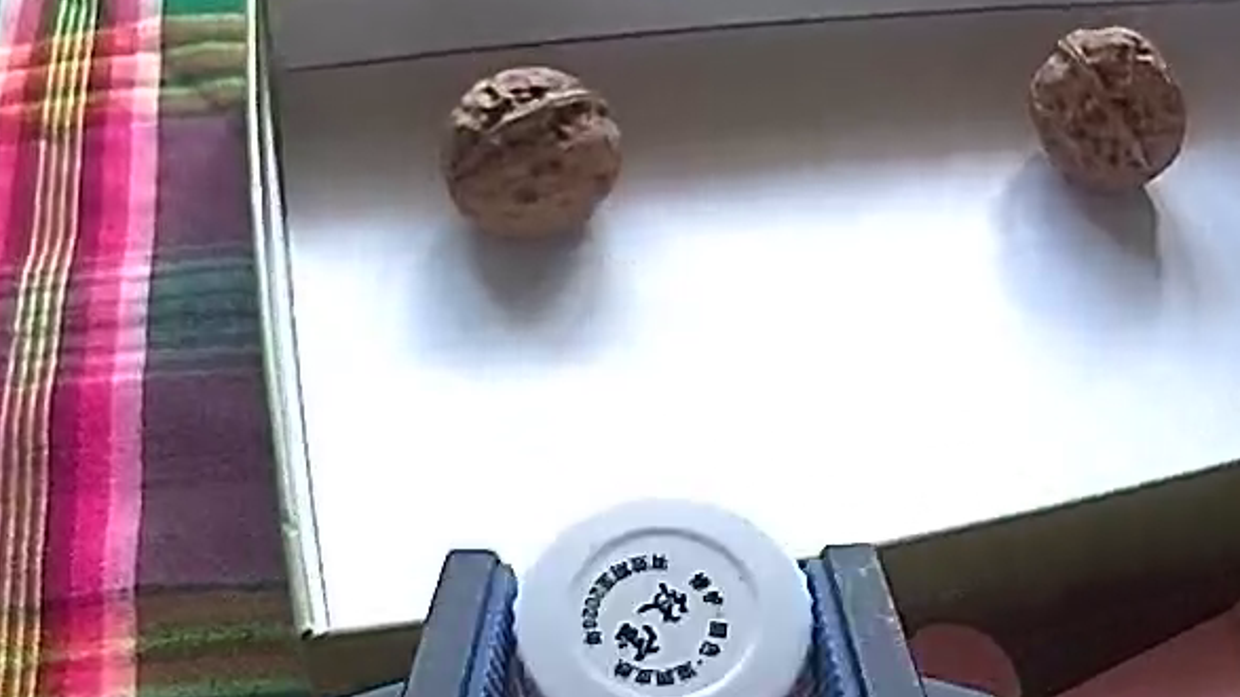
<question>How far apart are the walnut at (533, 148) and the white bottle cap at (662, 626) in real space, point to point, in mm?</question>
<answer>Looks like 113 millimeters.</answer>
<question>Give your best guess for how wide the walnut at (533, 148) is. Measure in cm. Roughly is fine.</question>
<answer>I'd say 3 centimeters.</answer>
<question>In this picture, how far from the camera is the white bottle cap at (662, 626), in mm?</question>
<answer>Close to 110 millimeters.</answer>
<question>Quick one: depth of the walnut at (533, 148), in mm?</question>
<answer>I'd estimate 210 millimeters.</answer>
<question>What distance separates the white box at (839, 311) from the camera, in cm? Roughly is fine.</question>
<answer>Close to 22 centimeters.</answer>
